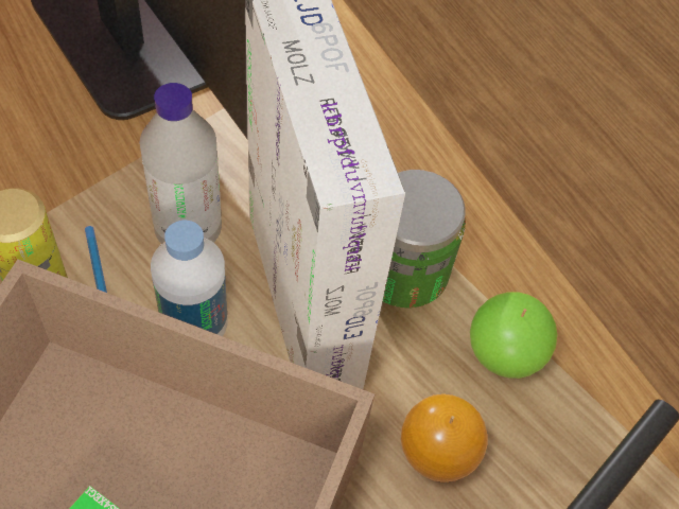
Operator: camera distance: point (67, 127) less than the jar @ (424, 240)? Reply YES or NO.
Robot: NO
Operator: what depth is the box @ (317, 186) at
Robot: approx. 59.3 cm
Operator: is point (169, 147) behind point (132, 141) depth-wise
Reply YES or NO.
Robot: NO
Operator: Depth reading at the bottle @ (180, 164)?
Robot: approx. 80.2 cm
Operator: Distance of the box @ (317, 186) relative to point (195, 187)?
Robot: approx. 26.2 cm
Operator: I need to know which of point (38, 346) and point (578, 227) is farther from the camera.
Robot: point (578, 227)
Operator: Please give distance of the jar @ (424, 240) from point (169, 147).
Robot: approx. 22.6 cm
